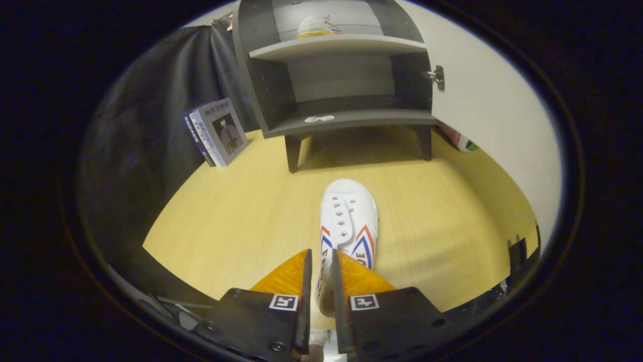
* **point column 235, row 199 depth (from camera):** 13.5 inches
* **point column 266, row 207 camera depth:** 12.0 inches
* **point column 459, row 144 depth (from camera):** 12.7 inches
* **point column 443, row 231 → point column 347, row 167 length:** 9.4 inches
